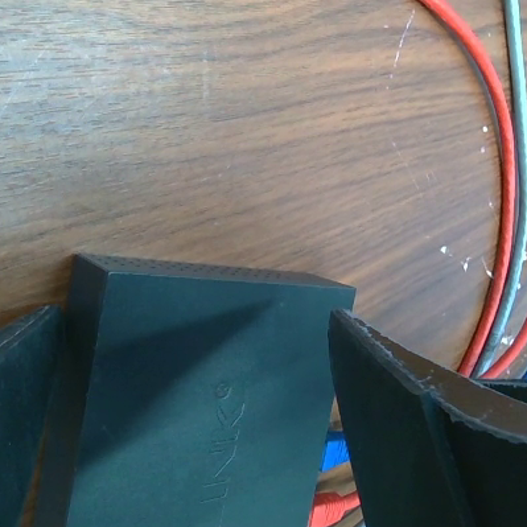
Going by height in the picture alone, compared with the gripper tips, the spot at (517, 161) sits higher.
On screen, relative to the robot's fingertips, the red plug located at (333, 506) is lower.
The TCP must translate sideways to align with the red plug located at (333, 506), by 5.7cm right.
